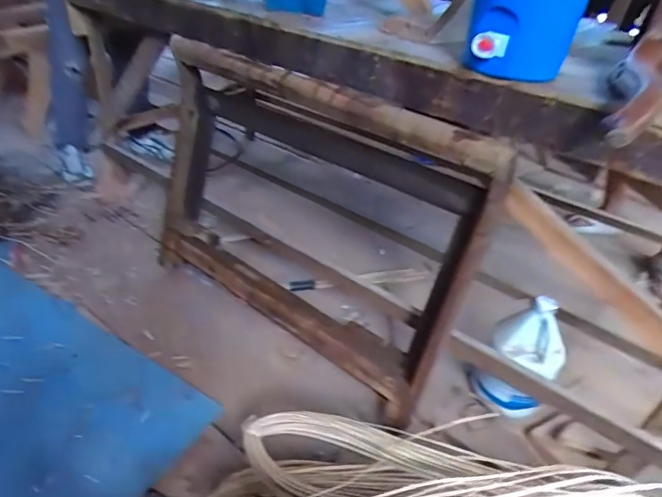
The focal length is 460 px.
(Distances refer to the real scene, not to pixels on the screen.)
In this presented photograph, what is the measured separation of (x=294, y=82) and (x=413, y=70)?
0.903 ft

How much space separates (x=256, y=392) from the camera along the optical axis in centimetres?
112.6

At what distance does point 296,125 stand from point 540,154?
176.0cm

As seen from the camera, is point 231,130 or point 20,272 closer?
point 20,272

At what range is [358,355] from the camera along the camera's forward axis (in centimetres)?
102.9

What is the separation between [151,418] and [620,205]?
6.102 feet

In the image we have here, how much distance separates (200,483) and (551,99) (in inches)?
36.72

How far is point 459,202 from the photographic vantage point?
866mm

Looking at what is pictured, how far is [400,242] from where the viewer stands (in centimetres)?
165.1

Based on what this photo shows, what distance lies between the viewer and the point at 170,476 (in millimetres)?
910

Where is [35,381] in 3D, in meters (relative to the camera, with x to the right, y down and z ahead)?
(-0.678, 0.305, 1.049)

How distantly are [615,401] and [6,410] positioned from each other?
4.777 ft

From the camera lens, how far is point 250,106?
1.135 m

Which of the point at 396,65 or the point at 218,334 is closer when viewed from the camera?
the point at 396,65

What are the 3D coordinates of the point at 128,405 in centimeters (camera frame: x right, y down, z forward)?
(-44.9, 34.7, 101.2)

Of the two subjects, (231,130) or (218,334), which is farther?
(231,130)

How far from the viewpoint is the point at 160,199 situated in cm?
179.5

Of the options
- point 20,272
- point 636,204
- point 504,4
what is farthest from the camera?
point 636,204

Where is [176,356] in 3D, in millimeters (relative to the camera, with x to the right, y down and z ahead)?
(-395, 274, 1165)

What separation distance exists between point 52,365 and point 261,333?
500 millimetres

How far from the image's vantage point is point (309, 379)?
3.796ft

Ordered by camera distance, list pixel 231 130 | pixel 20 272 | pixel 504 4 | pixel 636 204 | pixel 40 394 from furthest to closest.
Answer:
1. pixel 231 130
2. pixel 636 204
3. pixel 20 272
4. pixel 40 394
5. pixel 504 4

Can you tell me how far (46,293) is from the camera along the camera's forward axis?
129.0cm
